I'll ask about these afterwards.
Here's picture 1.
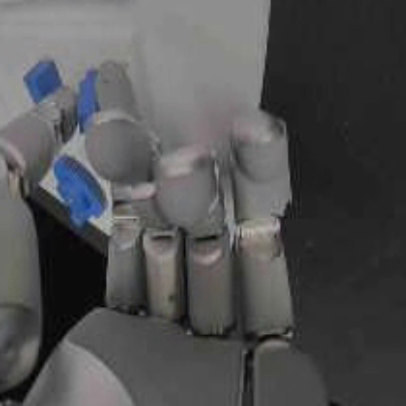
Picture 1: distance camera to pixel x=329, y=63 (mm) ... 86
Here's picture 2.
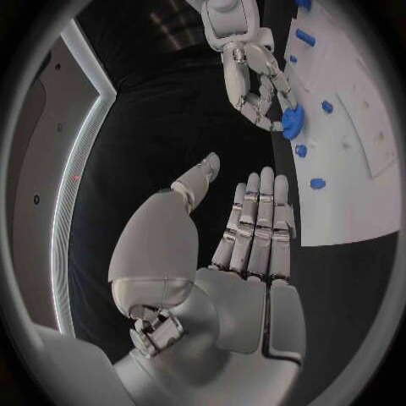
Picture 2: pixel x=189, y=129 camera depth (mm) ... 712
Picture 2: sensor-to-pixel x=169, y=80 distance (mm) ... 913
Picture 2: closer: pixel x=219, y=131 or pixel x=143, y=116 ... pixel x=219, y=131
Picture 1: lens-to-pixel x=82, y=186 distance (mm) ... 201
